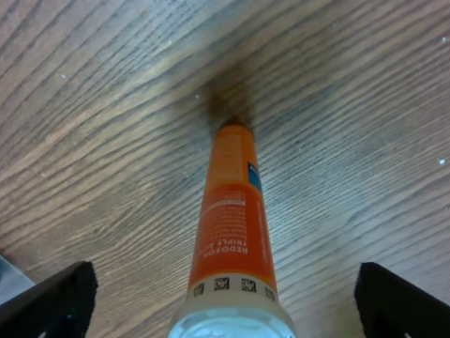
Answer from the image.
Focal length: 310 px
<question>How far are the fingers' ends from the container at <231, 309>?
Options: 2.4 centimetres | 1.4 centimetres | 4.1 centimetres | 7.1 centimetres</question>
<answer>2.4 centimetres</answer>
